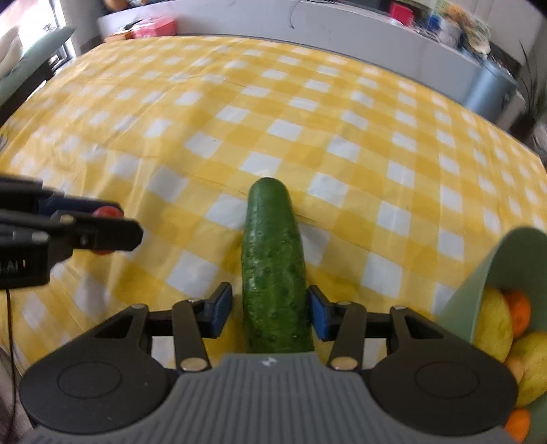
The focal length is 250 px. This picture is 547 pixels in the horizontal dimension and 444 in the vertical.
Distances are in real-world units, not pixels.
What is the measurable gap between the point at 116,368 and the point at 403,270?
6.91 inches

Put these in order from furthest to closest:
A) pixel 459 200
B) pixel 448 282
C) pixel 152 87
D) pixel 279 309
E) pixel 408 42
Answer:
1. pixel 408 42
2. pixel 152 87
3. pixel 459 200
4. pixel 448 282
5. pixel 279 309

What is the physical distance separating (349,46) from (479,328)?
5.064ft

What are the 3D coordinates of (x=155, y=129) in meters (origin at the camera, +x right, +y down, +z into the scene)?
(-0.114, -0.099, 0.225)

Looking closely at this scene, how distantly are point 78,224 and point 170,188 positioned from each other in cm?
9.1

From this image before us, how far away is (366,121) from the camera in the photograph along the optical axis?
242mm

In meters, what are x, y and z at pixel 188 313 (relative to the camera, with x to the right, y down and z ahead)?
(-0.029, 0.031, 0.085)

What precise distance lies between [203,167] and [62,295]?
0.154 meters

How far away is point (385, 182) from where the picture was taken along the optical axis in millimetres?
201

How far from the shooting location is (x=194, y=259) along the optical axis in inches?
6.37

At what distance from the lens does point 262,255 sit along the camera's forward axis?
12.3 centimetres

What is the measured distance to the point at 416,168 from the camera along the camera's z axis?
0.698ft

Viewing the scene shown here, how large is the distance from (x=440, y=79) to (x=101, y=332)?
1.672 metres

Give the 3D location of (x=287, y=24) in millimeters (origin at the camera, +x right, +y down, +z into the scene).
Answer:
(101, -1212, 1162)

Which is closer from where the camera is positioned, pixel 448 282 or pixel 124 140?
pixel 448 282

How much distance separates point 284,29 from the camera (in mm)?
1196

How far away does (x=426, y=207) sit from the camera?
191 millimetres

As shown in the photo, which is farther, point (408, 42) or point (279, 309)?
point (408, 42)

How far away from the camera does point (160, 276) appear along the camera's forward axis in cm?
15.4

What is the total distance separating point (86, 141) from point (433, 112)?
17.23 inches

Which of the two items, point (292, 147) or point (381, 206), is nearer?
point (381, 206)

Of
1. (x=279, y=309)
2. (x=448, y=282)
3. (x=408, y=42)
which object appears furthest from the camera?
(x=408, y=42)

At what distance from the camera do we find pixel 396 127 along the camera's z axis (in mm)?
242
